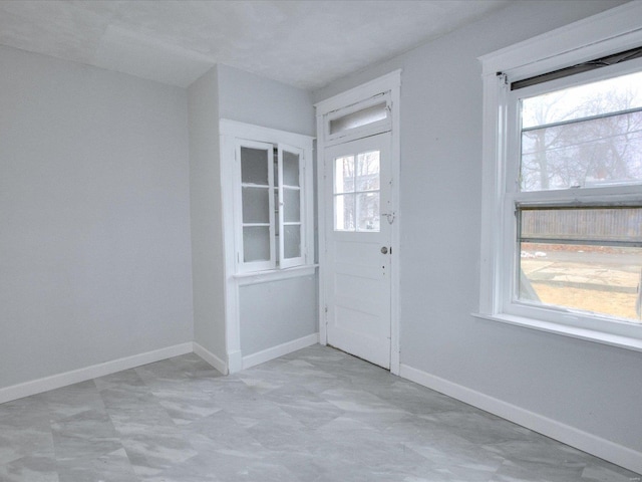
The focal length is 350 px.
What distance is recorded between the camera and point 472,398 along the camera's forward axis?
2584 millimetres

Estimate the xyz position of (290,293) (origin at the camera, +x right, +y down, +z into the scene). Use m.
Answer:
(-0.32, 0.55, 3.69)

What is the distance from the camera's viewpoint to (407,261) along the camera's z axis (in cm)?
300

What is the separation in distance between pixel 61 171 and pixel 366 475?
3.23 m

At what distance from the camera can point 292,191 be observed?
12.0ft

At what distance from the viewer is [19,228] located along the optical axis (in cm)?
278

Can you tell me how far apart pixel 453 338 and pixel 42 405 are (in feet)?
10.4

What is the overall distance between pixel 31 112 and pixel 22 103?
8cm

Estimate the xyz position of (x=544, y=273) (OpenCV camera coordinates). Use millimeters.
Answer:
(1480, 216, 2334)

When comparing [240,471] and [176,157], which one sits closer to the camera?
[240,471]

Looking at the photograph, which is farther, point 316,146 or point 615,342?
point 316,146

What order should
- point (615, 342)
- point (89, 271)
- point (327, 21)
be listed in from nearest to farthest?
point (615, 342), point (327, 21), point (89, 271)

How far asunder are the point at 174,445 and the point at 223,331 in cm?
115

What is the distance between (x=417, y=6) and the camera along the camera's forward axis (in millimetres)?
2277

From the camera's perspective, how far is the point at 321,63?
10.2 feet

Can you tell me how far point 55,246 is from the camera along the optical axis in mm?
2947

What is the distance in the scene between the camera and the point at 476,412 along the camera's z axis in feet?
8.21

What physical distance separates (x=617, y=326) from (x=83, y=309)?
394 centimetres

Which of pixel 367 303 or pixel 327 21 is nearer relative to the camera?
pixel 327 21

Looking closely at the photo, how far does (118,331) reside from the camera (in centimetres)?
329

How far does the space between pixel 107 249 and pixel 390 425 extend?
111 inches

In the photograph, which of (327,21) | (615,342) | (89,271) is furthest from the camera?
(89,271)

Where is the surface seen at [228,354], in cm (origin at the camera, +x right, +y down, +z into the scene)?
(-84, 104, 321)
